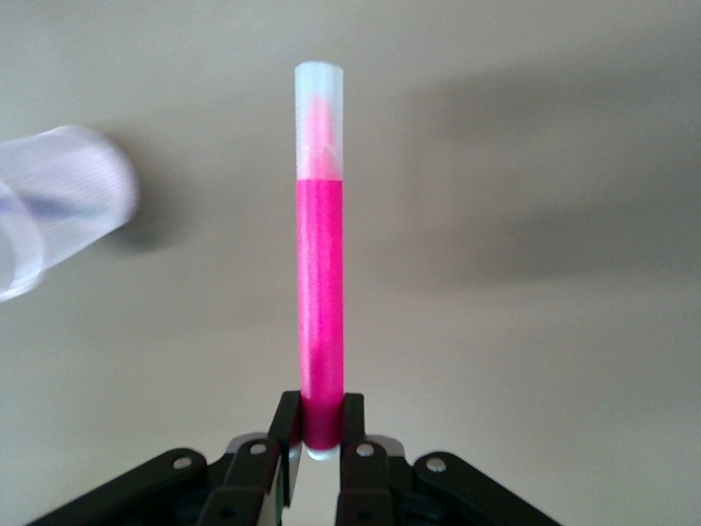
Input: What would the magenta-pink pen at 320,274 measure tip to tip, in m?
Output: roughly 0.14 m
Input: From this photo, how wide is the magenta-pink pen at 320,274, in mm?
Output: roughly 16 mm
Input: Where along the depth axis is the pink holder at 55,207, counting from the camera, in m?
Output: roughly 0.24 m
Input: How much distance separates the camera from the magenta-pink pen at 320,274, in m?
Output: roughly 0.15 m
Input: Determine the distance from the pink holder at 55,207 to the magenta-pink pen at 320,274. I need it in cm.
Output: roughly 19 cm
